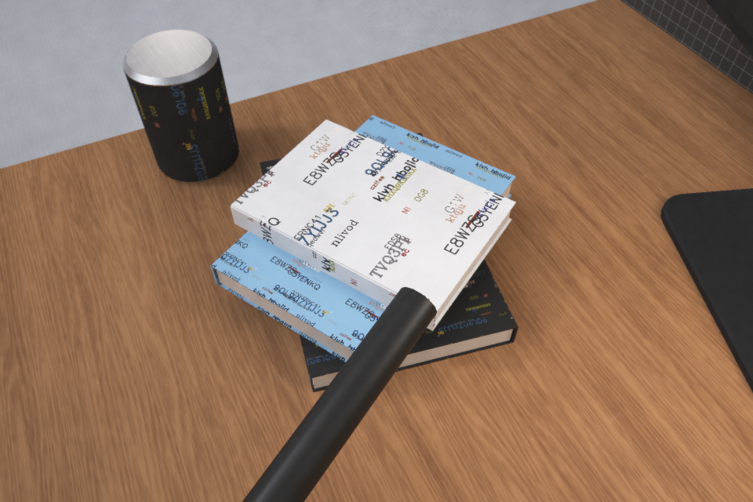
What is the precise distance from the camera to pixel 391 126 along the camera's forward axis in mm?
549

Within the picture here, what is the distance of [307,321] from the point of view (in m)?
0.422

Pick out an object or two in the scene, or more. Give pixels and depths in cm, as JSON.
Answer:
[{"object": "can", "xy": [183, 104], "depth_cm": 49.8}]

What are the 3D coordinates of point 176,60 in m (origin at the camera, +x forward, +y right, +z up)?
(0.496, -0.156, 0.148)

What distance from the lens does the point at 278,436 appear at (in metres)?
0.416

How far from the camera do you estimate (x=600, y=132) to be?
609mm

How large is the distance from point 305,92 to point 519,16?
1645mm

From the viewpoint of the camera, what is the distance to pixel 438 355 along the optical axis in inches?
17.69

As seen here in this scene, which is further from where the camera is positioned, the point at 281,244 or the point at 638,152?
the point at 638,152

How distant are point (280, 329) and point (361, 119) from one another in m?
0.247

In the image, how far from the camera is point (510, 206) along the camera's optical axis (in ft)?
1.515

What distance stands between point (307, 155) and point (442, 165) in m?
0.109

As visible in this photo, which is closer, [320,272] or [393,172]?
[320,272]

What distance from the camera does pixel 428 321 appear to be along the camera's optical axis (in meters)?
0.312

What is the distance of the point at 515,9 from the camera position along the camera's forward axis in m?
2.110

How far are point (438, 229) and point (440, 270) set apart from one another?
3.6 centimetres

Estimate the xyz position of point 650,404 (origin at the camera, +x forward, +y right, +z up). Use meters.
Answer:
(0.430, 0.185, -0.103)

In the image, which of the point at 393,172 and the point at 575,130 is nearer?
the point at 393,172
